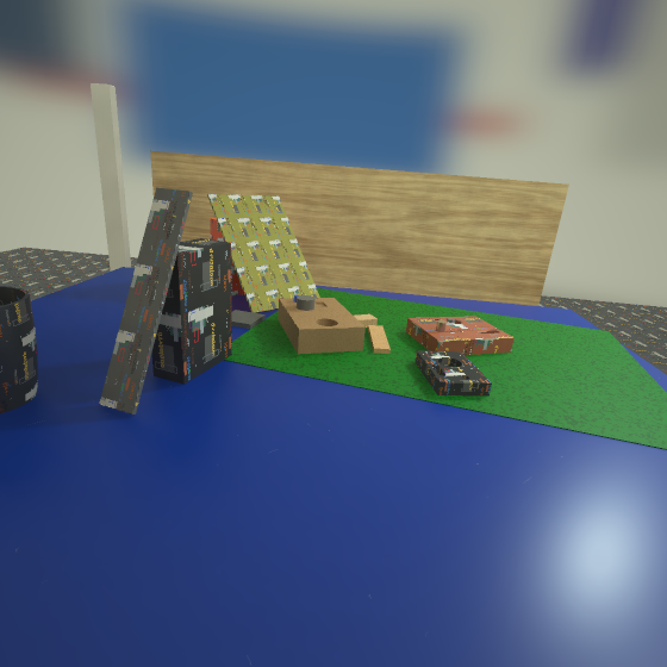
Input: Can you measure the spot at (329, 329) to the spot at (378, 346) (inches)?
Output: 3.4
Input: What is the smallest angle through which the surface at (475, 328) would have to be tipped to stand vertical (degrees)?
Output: 89
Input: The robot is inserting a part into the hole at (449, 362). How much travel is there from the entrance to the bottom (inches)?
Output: 0.5
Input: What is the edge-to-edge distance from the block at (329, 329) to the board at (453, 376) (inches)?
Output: 3.2
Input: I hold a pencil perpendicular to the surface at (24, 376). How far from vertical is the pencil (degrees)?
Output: 83
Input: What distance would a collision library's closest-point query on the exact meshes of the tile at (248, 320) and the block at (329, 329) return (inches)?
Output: 0.9
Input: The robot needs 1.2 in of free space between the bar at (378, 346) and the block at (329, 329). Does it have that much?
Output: no
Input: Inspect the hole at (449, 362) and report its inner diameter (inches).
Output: 1.3
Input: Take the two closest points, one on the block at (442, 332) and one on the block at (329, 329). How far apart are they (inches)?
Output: 4.3
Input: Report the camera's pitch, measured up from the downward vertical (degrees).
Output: 69
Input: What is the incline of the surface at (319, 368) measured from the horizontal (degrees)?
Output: 0
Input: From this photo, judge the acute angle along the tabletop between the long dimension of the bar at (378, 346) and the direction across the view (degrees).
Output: 90
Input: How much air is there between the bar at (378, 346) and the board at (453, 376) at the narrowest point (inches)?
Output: 1.7
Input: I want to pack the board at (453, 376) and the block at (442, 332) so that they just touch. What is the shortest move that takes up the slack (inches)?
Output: 0.9
